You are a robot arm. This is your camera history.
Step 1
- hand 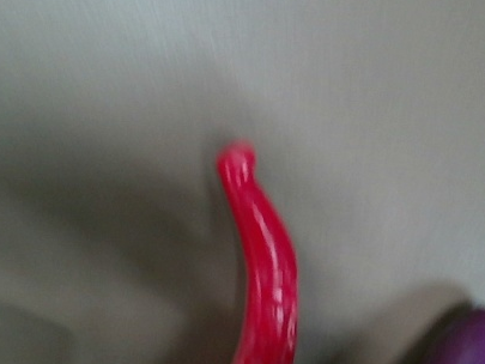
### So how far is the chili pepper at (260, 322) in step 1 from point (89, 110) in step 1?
Roughly 83mm.

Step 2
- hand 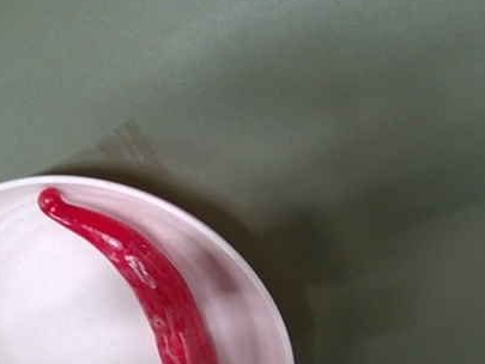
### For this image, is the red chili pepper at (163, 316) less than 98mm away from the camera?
No.

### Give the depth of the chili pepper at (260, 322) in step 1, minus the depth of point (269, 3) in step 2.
-39mm.

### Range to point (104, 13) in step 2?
Roughly 198mm.

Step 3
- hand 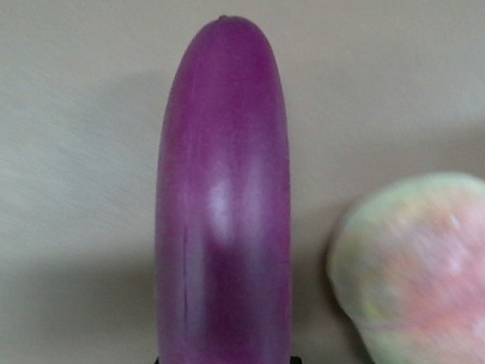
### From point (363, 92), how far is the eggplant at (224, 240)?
Roughly 117mm.

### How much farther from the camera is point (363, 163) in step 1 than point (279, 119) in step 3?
38mm.

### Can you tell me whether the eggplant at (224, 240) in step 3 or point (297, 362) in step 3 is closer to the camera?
The eggplant at (224, 240) in step 3.

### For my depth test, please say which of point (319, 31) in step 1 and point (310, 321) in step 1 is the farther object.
Point (310, 321) in step 1.

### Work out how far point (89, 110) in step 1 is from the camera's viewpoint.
Roughly 135mm.

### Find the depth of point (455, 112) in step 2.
Roughly 189mm.

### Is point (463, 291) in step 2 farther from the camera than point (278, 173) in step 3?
Yes.

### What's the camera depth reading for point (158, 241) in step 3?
Roughly 116mm.

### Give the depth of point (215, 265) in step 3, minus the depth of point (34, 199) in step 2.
-109mm.

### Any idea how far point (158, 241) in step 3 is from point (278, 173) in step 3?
Roughly 34mm.

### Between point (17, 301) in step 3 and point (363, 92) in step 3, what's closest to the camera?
Point (17, 301) in step 3.

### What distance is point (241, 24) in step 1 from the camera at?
Roughly 138mm.

